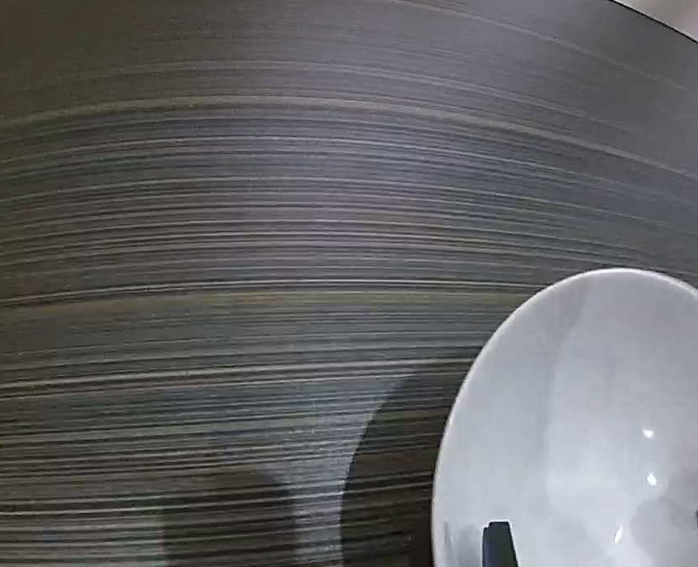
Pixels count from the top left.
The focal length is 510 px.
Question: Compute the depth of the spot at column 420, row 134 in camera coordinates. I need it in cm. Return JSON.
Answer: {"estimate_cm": 18.6}

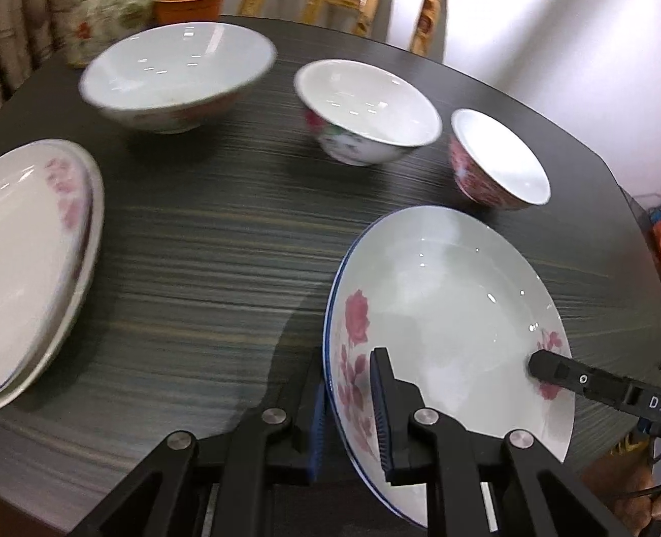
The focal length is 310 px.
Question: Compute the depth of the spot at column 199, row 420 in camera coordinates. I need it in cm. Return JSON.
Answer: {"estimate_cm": 13.3}

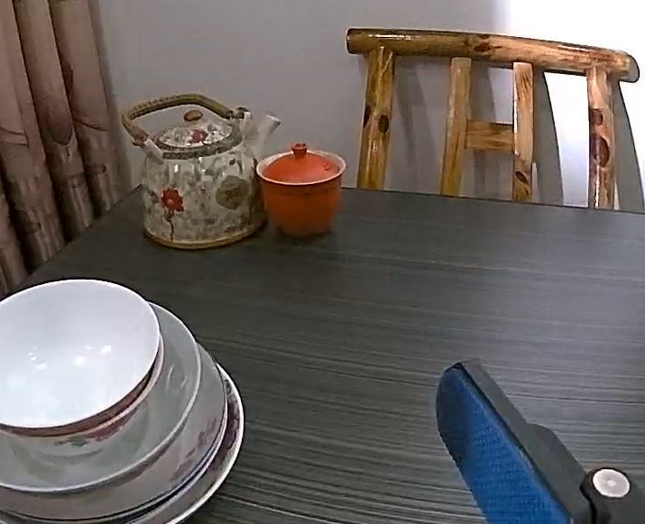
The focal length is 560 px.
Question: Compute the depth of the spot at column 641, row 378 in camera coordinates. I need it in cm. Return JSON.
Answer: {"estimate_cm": 36.9}

